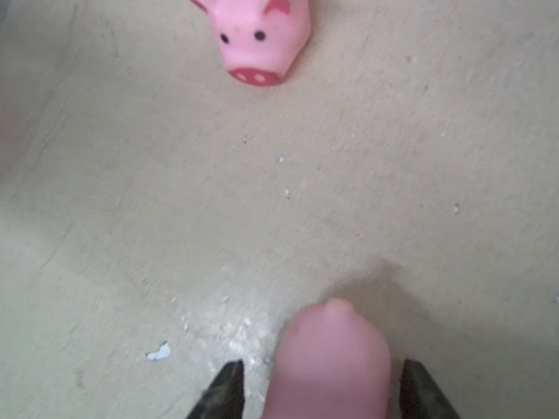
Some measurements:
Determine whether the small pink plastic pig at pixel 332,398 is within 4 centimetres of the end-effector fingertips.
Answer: yep
